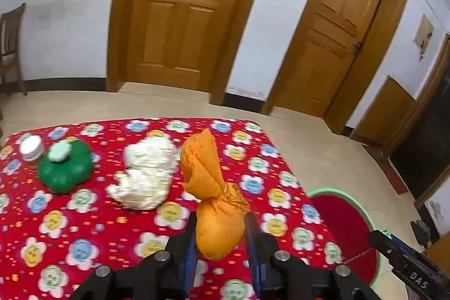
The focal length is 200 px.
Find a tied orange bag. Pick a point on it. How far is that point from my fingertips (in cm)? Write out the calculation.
Where the fingertips would meet: at (224, 218), depth ≈ 13.1 cm
Tied orange bag: at (223, 209), depth ≈ 10.8 cm
Ahead = object depth − fingertip depth = 10.8 − 13.1 = -2.3 cm
Right of the fingertips ≈ -0.1 cm
Down from the fingertips ≈ -1.1 cm
Total distance = √(ahead² + right² + down²) = √((-2.3)² + (-0.1)² + (-1.1)²) = 2.6 cm
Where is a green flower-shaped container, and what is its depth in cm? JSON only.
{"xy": [66, 166], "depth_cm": 20.9}
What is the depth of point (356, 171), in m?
1.53
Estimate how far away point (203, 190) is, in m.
0.11
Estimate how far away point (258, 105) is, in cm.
163.5
